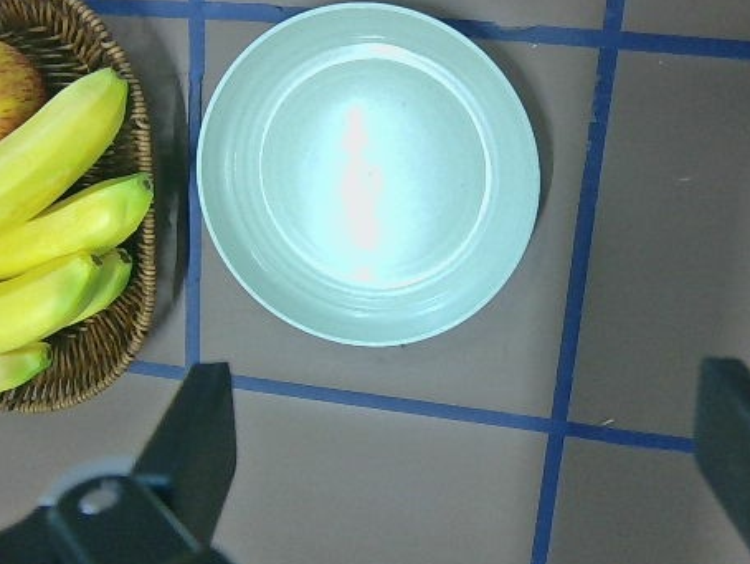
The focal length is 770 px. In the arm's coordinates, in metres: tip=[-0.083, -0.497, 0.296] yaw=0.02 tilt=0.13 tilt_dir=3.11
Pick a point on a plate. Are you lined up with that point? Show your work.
Plate: at (370, 179)
Where the gripper would land: (504, 159)
Gap right in the image ≈ -0.077 m
Gap up in the image ≈ -0.013 m
Image right, in the arm's axes = (cos(yaw), sin(yaw)) = (cos(0.02), sin(0.02)) = (1.000, 0.020)
Image up, in the arm's axes = (-sin(yaw), cos(yaw)) = (-0.020, 1.000)
Move = gap right × image right + gap up × image up = -0.077 × (1.000, 0.020) + (-0.013) × (-0.020, 1.000) = (-0.077, -0.015) m
Goal = tip + move = (-0.083, -0.497) + (-0.077, -0.015) = (-0.160, -0.512) m
Distance to move = √((-0.077)² + (-0.015)²) = 0.078 m
Lined up (within 0.02 m)? 0.078 ≥ 0.02, so no
